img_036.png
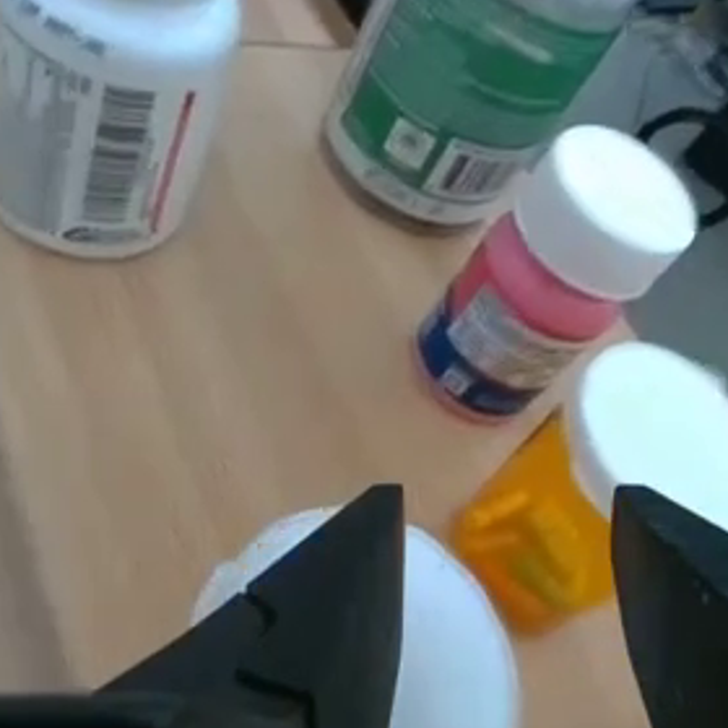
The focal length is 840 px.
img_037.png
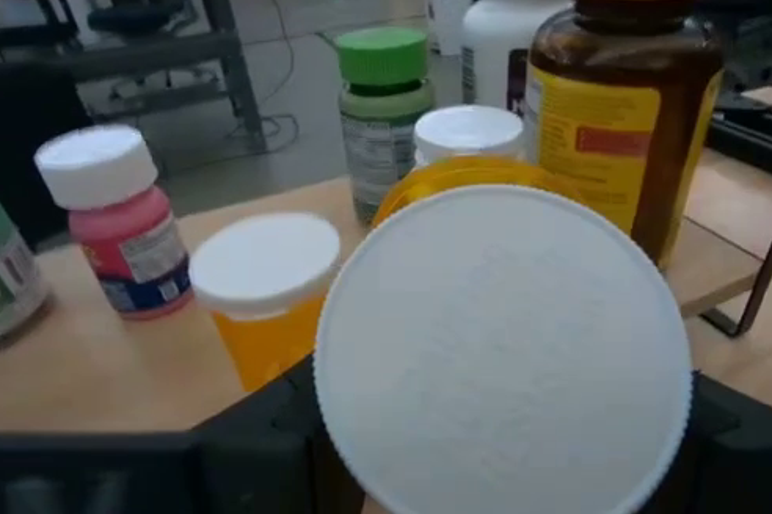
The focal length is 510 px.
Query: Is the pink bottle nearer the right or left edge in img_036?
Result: Right.
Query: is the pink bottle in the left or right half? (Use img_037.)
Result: Left.
